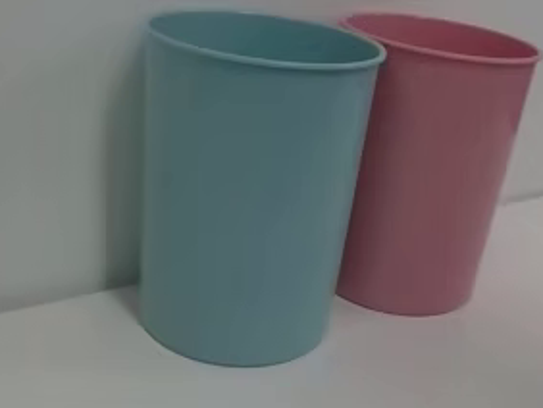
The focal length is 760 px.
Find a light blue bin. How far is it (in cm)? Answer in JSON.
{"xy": [253, 158], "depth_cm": 47.6}
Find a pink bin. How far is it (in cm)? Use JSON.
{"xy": [445, 120], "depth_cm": 56.8}
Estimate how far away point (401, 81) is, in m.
0.560
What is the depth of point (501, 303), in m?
0.689
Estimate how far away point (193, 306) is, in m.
0.530
